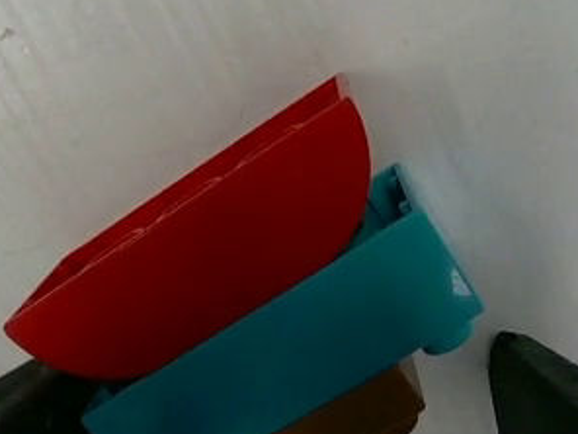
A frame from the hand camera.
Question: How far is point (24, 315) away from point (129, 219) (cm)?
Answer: 3.4cm

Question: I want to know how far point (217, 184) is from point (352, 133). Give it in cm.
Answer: 2.0cm

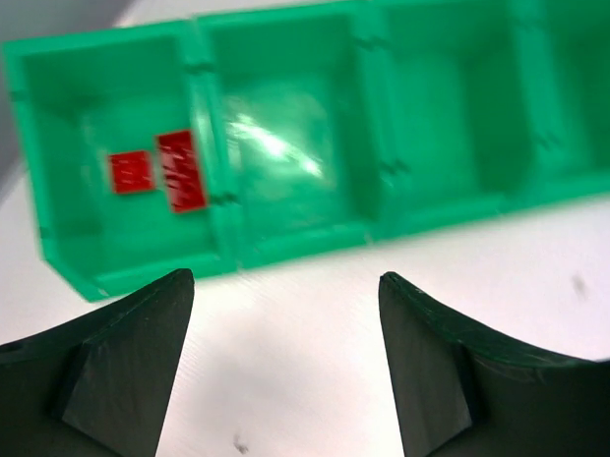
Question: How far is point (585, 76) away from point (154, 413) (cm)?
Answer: 44.8cm

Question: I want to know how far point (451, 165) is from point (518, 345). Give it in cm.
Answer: 30.3cm

